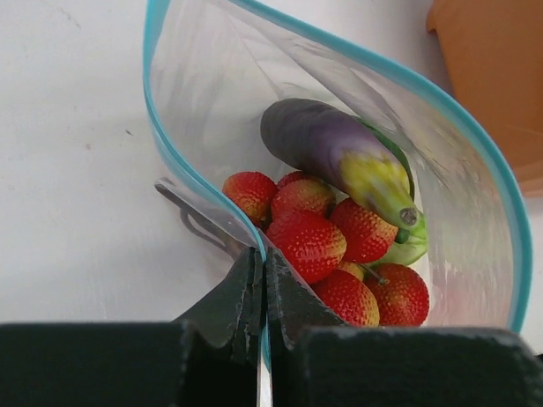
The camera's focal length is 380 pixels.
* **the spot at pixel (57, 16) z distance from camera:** 350 mm.
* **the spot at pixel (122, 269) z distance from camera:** 316 mm.
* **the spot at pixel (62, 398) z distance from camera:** 30 mm.
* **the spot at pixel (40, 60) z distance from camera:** 340 mm.
